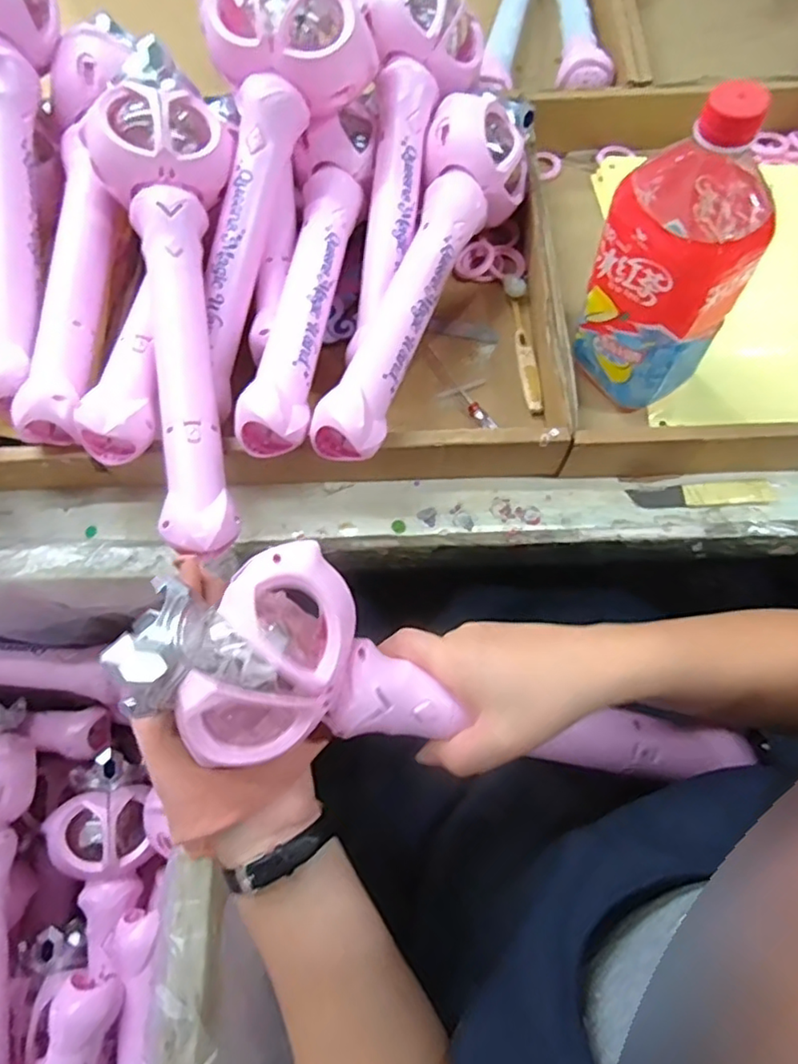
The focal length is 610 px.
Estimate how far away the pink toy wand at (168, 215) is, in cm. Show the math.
Opposite edges: (138, 42), (236, 538)
Physical size parallel to the image plane ≈ 35.2 cm
Apparent size = √((236 - 138)² + (538 - 42)²) = 506 px
Distance from the camera = focal length · physical size / apparent size = 610 · 35.2 / 506 = 42.4 cm
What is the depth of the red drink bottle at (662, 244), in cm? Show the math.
Opposite edges: (766, 87), (597, 385)
Physical size parallel to the image plane ≈ 23.3 cm
Apparent size = √((766 - 597)² + (385 - 87)²) = 343 px
Distance from the camera = focal length · physical size / apparent size = 610 · 23.3 / 343 = 41.4 cm
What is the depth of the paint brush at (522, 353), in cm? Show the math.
Opposite edges: (512, 274), (537, 416)
Physical size parallel to the image plane ≈ 12.2 cm
Apparent size = √((537 - 512)² + (416 - 274)²) = 144 px
Distance from the camera = focal length · physical size / apparent size = 610 · 12.2 / 144 = 51.7 cm
